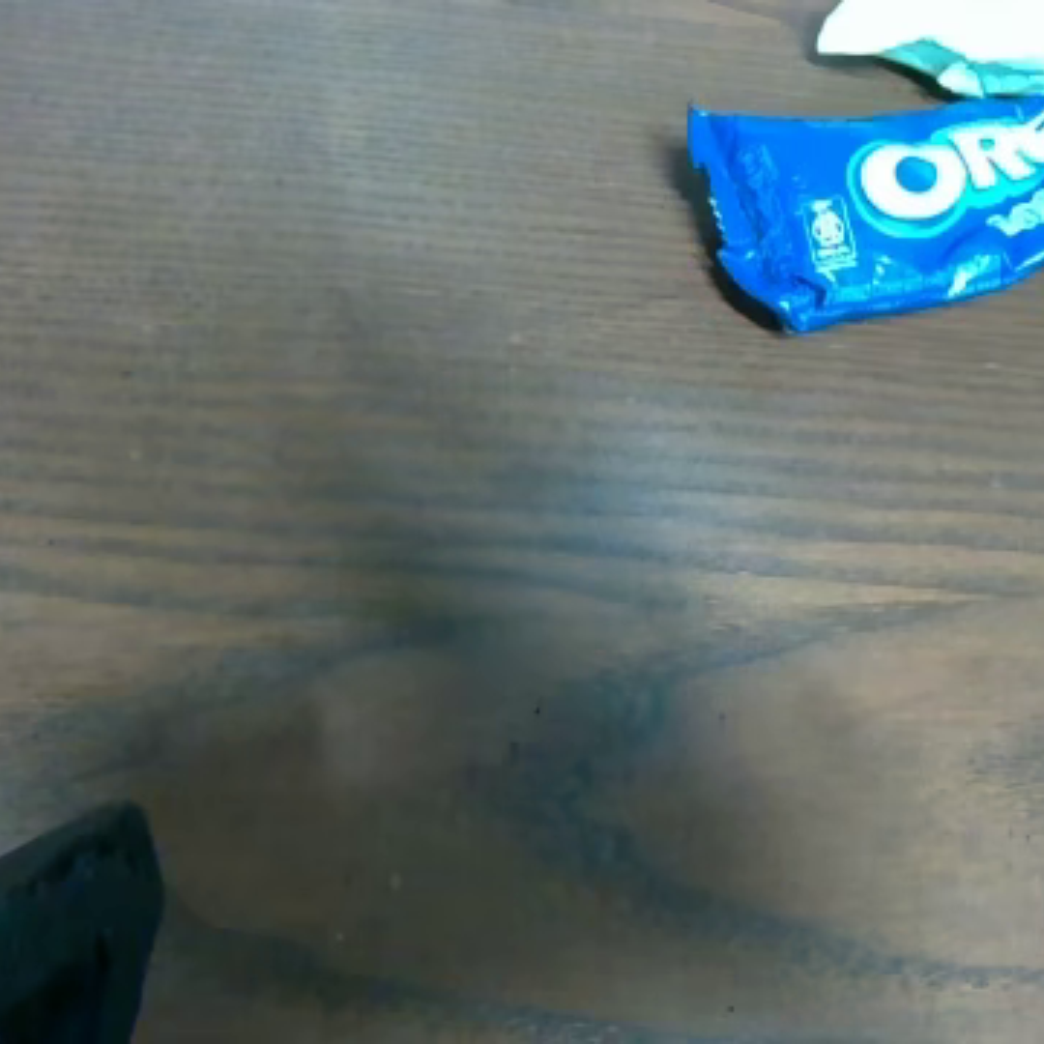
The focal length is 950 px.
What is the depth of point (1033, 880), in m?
0.182
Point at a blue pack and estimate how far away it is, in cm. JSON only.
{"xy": [900, 213], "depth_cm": 21.6}
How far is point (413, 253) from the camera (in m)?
0.218
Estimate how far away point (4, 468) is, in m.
0.180
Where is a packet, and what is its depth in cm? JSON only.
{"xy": [996, 47], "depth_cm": 25.3}
